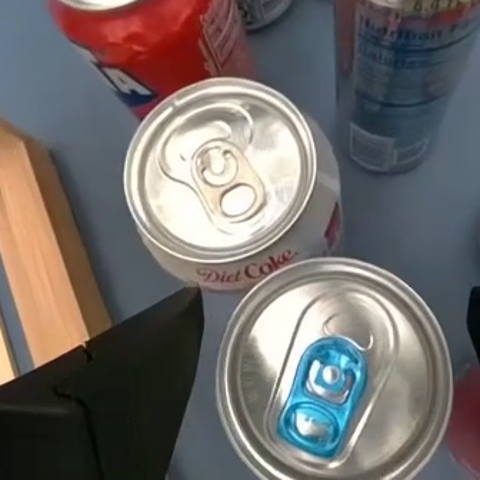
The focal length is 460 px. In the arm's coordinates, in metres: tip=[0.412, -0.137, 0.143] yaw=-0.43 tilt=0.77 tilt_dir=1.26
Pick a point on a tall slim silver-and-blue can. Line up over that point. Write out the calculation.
Tall slim silver-and-blue can: pixel (412, 59)
Going straight down, the gripper lands at: (335, 308)
Gap right in the image ≈ 0.027 m
Gap up in the image ≈ 0.084 m
Image right, in the arm's axes = (cos(yaw), sin(yaw)) = (cos(-0.43), sin(-0.43)) = (0.909, -0.417)
Image up, in the arm's axes = (-sin(yaw), cos(yaw)) = (0.417, 0.909)
Move = gap right × image right + gap up × image up = 0.027 × (0.909, -0.417) + 0.084 × (0.417, 0.909) = (0.060, 0.065) m
New position = tip + move = (0.412, -0.137) + (0.060, 0.065) = (0.472, -0.072) m
Distance to move = √(0.060² + 0.065²) = 0.088 m
Lined up to begin with (within 0.02 m)? 0.088 ≥ 0.02, so no
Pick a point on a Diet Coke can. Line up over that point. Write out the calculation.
Diet Coke can: pixel (235, 180)
Going straight down, the gripper lands at: (335, 308)
Gap right in the image ≈ -0.027 m
Gap up in the image ≈ 0.036 m
Image right, in the arm's axes = (cos(yaw), sin(yaw)) = (cos(-0.43), sin(-0.43)) = (0.909, -0.417)
Image up, in the arm's axes = (-sin(yaw), cos(yaw)) = (0.417, 0.909)
Move = gap right × image right + gap up × image up = -0.027 × (0.909, -0.417) + 0.036 × (0.417, 0.909) = (-0.010, 0.044) m
New position = tip + move = (0.412, -0.137) + (-0.010, 0.044) = (0.402, -0.093) m
Distance to move = √((-0.010)² + 0.044²) = 0.045 m
Lined up to begin with (within 0.02 m)? 0.045 ≥ 0.02, so no
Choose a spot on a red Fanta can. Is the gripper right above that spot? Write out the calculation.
Red Fanta can: pixel (140, 23)
Going straight down, the gripper lands at: (335, 308)
Gap right in the image ≈ -0.061 m
Gap up in the image ≈ 0.097 m
Image right, in the arm's axes = (cos(yaw), sin(yaw)) = (cos(-0.43), sin(-0.43)) = (0.909, -0.417)
Image up, in the arm's axes = (-sin(yaw), cos(yaw)) = (0.417, 0.909)
Move = gap right × image right + gap up × image up = -0.061 × (0.909, -0.417) + 0.097 × (0.417, 0.909) = (-0.015, 0.114) m
New position = tip + move = (0.412, -0.137) + (-0.015, 0.114) = (0.397, -0.023) m
Distance to move = √((-0.015)² + 0.114²) = 0.115 m
Lined up (within 0.02 m)? 0.115 ≥ 0.02, so no
